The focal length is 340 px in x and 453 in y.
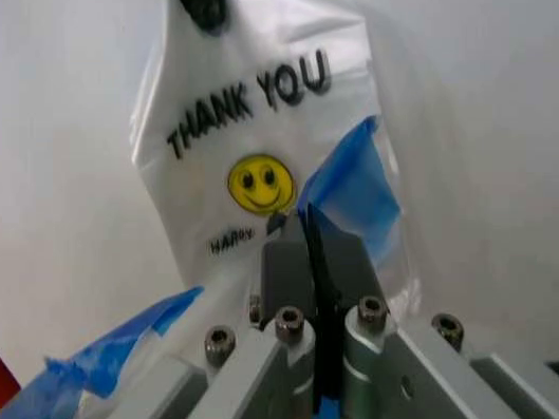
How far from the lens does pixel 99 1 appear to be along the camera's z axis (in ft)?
1.399

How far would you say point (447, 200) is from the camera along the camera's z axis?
42.1 centimetres

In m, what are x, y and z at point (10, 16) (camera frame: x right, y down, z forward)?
(-0.367, -0.197, 0.460)

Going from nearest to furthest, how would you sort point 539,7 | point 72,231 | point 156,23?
1. point 539,7
2. point 156,23
3. point 72,231

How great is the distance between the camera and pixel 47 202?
0.567 m

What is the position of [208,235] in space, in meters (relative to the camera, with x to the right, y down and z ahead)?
(-0.103, 0.029, 0.493)

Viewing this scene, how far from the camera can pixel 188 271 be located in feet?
1.609

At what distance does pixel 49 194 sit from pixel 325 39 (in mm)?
492

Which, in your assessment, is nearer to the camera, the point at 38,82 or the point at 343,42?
the point at 343,42

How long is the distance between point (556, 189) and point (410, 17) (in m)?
0.220

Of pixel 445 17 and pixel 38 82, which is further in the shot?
pixel 38 82

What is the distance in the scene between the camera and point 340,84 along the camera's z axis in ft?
1.157

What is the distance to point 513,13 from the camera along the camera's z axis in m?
0.344

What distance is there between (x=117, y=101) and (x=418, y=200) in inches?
16.15

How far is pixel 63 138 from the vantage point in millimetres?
513

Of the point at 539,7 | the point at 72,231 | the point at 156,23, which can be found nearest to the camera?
the point at 539,7

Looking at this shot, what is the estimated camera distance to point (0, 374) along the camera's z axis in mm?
809

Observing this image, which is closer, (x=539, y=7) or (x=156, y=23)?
(x=539, y=7)

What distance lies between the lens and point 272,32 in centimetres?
36.8

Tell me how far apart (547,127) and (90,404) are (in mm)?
471

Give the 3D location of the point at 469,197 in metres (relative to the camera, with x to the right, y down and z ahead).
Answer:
(0.226, -0.010, 0.414)

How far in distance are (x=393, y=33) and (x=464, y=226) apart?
19.7 cm

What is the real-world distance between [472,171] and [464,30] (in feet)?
0.391
